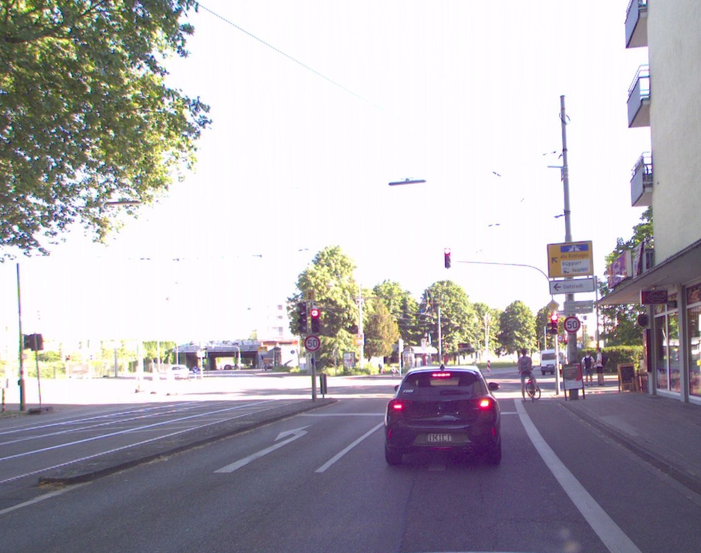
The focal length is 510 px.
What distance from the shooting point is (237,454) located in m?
8.52

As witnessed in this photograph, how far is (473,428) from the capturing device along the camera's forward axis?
21.8ft

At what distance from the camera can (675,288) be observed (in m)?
13.0

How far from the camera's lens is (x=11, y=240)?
82.4 ft

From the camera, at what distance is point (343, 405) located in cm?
1754

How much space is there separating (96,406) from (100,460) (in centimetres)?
1679

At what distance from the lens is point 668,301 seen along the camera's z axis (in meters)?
12.9

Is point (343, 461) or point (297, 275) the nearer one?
point (343, 461)

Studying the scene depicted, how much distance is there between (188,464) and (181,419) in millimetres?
7172

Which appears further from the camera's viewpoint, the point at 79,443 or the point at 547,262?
the point at 547,262

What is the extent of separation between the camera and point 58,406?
24222 millimetres

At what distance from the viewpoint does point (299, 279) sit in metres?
61.0

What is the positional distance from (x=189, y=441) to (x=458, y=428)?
5.39 metres

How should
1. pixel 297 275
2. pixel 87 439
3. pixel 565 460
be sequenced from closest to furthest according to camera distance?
1. pixel 565 460
2. pixel 87 439
3. pixel 297 275

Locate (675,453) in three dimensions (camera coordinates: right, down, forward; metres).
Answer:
(4.48, 2.38, 6.05)

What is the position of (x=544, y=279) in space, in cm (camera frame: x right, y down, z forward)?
(675, 5, 1687)

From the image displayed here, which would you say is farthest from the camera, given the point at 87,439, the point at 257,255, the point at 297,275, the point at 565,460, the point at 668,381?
the point at 297,275

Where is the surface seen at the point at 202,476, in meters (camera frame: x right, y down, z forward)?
(-1.91, 2.65, 6.95)

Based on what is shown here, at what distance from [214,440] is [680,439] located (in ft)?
27.6

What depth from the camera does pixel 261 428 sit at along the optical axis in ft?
38.9

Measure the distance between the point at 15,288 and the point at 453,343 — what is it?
2356 inches

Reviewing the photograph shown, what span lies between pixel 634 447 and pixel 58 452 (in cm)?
992

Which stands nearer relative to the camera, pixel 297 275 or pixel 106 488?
pixel 106 488
